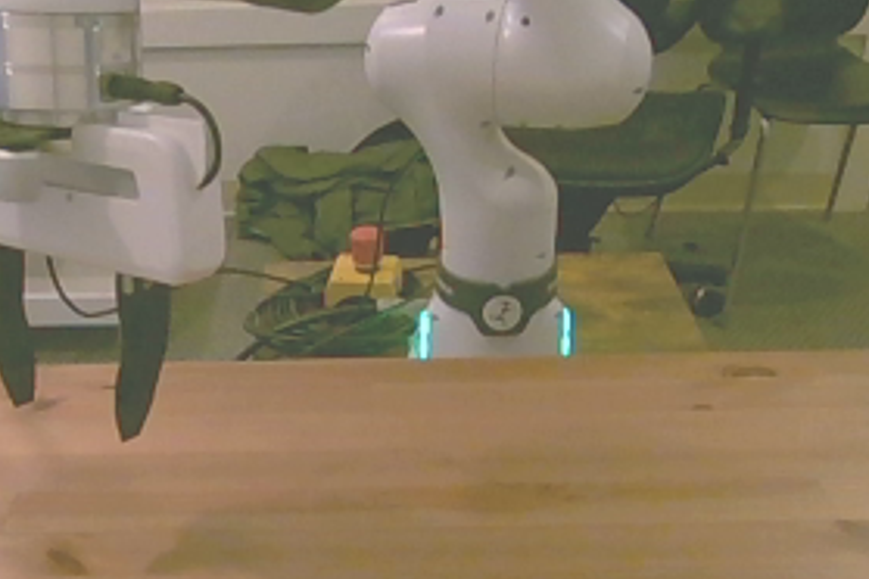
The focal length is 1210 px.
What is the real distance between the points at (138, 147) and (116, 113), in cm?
3.2
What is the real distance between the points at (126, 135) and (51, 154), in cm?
5.7
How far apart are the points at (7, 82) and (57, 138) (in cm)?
3.6
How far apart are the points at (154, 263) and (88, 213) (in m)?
0.047
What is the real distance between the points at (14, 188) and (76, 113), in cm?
6.2
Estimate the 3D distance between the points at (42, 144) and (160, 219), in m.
0.084
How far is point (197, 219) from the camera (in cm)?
59.1
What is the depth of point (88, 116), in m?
0.600
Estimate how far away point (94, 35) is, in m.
0.583
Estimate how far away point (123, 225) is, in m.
0.605
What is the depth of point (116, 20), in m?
0.589
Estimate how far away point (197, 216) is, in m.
0.591
